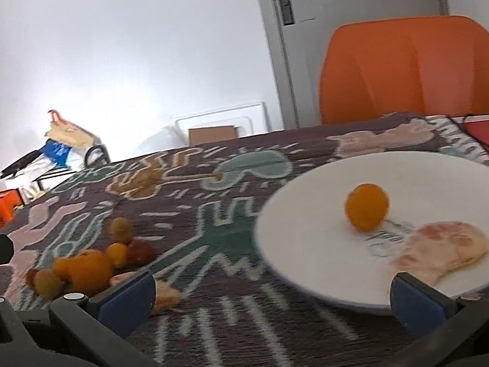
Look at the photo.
In the camera image, the yellow-green fruit seen at (48, 284) is absent from which side of the orange seen at (368, 201): right or left? right
If an object at the centre and the yellow-green fruit seen at (48, 284) were listed from right to left, would the yellow-green fruit seen at (48, 284) be listed before or after the centre object? after
As a diptych made by cutting this image in two, which panel shows the orange seen at (368, 201), right or left? right
